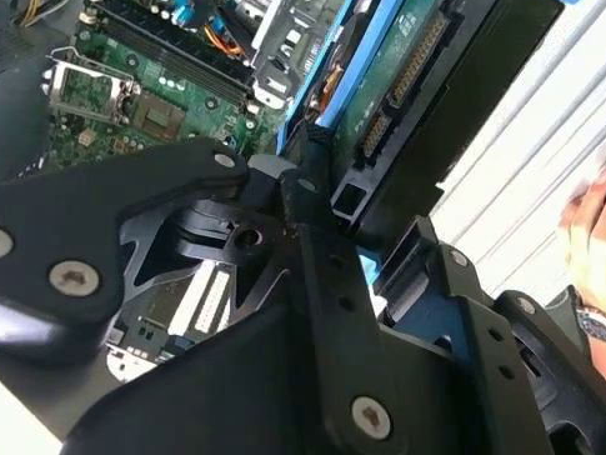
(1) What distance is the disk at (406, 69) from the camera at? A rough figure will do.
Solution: 5in
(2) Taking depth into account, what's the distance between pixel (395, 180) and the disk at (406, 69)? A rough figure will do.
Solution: 1in
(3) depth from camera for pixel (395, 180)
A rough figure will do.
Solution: 5in
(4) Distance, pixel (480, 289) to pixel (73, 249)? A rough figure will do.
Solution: 3in
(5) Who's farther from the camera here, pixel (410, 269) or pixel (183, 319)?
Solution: pixel (183, 319)
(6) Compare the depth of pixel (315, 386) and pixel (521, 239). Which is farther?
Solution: pixel (521, 239)
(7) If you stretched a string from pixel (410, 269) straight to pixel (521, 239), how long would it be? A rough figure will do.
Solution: 17in
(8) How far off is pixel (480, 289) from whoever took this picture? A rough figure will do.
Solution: 5in
